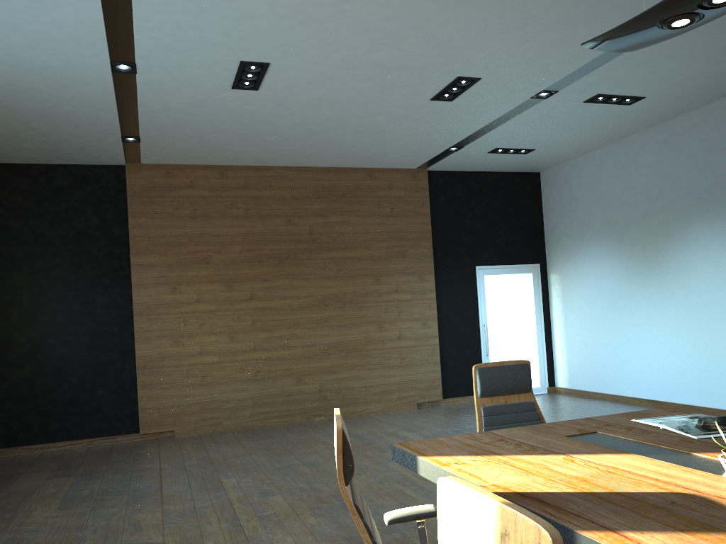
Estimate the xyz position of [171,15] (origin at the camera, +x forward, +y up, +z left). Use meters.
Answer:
(4.54, 2.06, 1.39)

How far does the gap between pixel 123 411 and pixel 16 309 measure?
185 cm

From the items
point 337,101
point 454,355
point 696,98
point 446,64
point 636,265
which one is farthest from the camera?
point 454,355

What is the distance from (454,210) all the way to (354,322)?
2.50 metres

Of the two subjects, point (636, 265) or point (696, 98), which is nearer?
point (696, 98)

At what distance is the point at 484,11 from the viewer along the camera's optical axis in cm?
477

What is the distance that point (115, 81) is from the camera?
18.6ft

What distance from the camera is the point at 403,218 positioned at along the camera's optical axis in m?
9.65

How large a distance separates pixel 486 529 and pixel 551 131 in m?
7.85

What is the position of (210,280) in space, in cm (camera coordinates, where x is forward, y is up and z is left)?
(868, 28, 211)

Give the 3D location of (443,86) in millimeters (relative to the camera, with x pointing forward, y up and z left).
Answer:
(6301, 2151, -807)

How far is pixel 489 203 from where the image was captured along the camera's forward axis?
1026 cm

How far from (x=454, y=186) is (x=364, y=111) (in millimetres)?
3481

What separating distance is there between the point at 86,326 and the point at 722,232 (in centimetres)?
794

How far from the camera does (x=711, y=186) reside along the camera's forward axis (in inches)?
292

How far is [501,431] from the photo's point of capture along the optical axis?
11.0 feet

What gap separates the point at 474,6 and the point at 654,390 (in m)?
5.93

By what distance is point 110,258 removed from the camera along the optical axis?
837cm

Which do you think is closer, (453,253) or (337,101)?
(337,101)

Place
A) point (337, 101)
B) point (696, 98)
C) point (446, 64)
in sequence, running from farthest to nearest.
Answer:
point (696, 98) > point (337, 101) > point (446, 64)

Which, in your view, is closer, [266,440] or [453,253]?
[266,440]

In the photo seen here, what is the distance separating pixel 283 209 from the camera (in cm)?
906

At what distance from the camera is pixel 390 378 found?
9466mm
